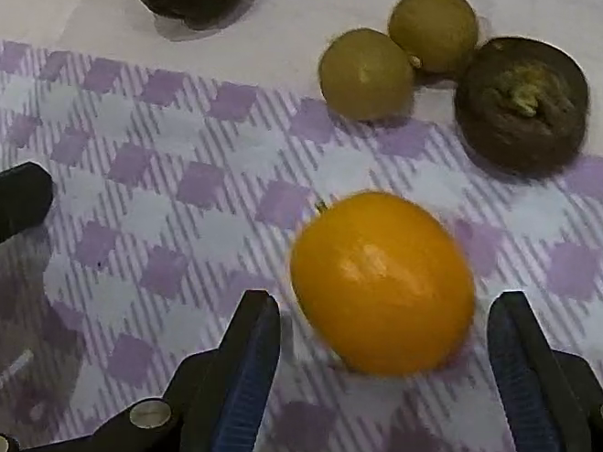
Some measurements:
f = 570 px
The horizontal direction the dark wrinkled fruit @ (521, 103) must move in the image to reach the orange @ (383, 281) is left.
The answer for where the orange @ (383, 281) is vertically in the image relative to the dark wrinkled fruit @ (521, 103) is down.
